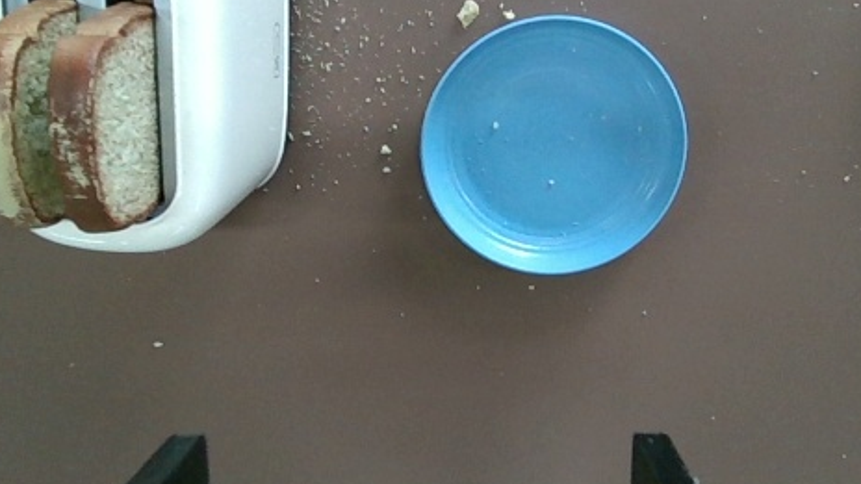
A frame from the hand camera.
Q: In the real world, how wide is the blue plate? Measure in inches.
A: 7.7
